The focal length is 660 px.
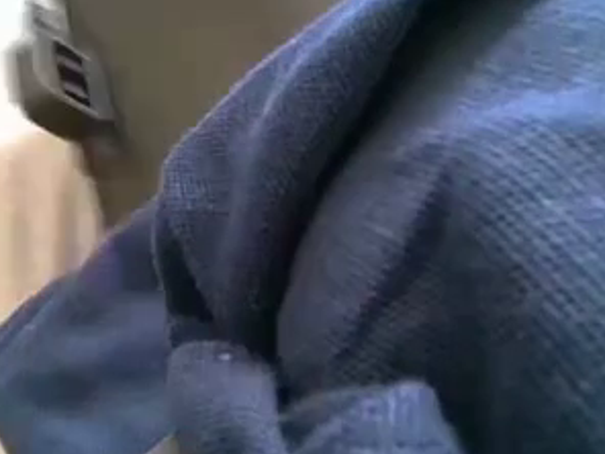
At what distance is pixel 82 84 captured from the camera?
0.375m

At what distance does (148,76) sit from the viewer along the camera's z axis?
1.288ft

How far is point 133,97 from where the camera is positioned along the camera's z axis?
0.393 m

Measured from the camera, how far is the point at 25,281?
59.2 centimetres

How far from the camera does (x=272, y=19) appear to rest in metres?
0.371

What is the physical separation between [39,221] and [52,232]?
15 mm

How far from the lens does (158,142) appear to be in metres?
0.378

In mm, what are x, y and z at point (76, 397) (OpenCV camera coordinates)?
(-63, 48, 182)

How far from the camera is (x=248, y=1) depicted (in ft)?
1.246

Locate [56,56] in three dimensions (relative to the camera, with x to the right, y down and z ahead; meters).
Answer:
(-0.138, -0.095, 0.367)

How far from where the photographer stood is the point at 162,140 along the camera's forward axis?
378 mm

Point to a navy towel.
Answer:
[507, 273]

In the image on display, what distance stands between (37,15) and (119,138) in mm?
89
